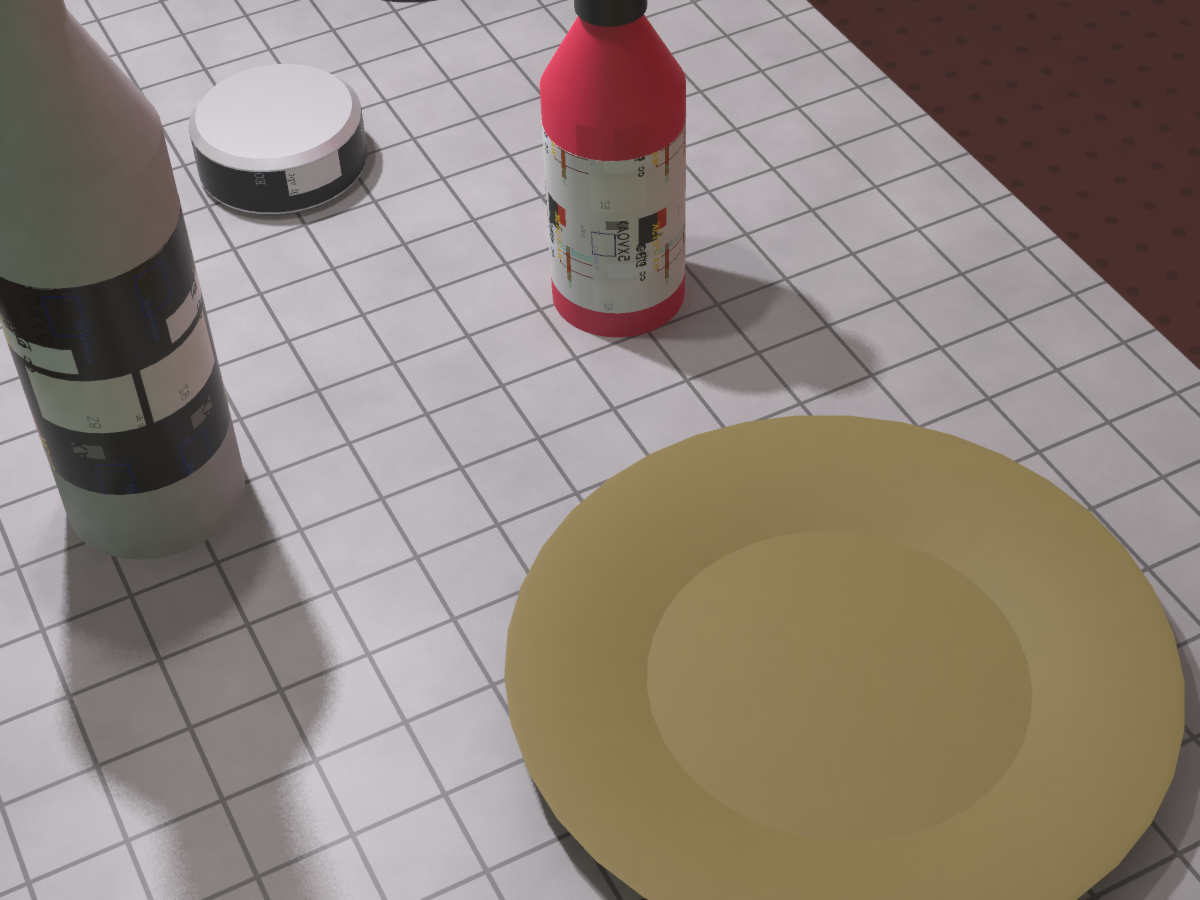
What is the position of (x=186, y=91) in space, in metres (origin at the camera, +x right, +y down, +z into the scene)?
(-0.219, -0.190, 1.019)

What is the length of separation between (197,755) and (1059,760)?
32.2 centimetres

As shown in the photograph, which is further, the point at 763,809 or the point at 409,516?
the point at 409,516

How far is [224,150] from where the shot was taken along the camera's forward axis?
0.927 metres

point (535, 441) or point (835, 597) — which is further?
point (535, 441)

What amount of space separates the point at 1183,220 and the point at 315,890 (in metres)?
1.808

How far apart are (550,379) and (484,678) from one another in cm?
16.7

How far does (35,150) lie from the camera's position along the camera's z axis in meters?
0.653

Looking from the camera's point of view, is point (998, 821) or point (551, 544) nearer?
point (998, 821)

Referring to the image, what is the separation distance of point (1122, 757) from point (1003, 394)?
20.2cm

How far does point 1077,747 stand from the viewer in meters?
0.708

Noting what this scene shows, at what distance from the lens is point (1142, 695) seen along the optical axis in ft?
2.356

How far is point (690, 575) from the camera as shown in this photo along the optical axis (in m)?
0.777

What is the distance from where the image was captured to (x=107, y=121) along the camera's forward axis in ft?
2.173

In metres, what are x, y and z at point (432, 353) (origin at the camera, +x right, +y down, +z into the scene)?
(-0.076, -0.044, 0.876)

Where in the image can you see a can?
(278,139)

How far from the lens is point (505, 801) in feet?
2.332

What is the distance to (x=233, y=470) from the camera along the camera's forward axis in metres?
0.803
